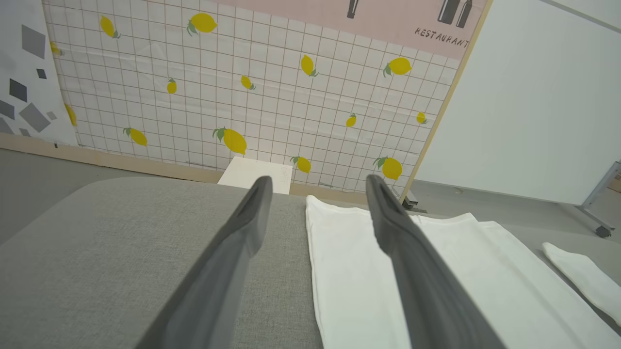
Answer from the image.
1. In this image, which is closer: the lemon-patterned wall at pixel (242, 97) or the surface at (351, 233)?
the surface at (351, 233)
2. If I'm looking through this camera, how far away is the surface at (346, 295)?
24 cm
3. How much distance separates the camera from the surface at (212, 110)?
81 cm
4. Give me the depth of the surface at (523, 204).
127 cm
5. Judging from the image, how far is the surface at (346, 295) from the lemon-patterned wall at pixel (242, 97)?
70 cm
